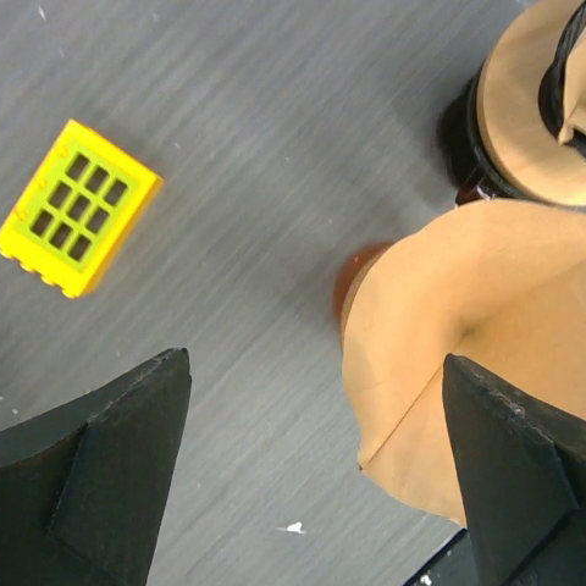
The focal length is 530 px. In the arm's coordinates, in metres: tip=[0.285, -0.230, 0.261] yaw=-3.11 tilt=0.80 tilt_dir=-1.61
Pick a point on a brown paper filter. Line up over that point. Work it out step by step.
Brown paper filter: pixel (515, 287)
Going straight down, the gripper lands at: (295, 296)
Offset right in the image ≈ 0.073 m
Offset up in the image ≈ 0.019 m
Image right, in the arm's axes = (cos(yaw), sin(yaw)) = (cos(-3.11), sin(-3.11)) = (-1.000, -0.032)
Image up, in the arm's axes = (-sin(yaw), cos(yaw)) = (0.032, -1.000)
Move = offset right × image right + offset up × image up = 0.073 × (-1.000, -0.032) + 0.019 × (0.032, -1.000) = (-0.072, -0.021) m
Target = tip + move = (0.285, -0.230) + (-0.072, -0.021) = (0.213, -0.251) m
Distance to move = √((-0.072)² + (-0.021)²) = 0.075 m
Lined up already (within 0.02 m)? 0.075 ≥ 0.02, so no
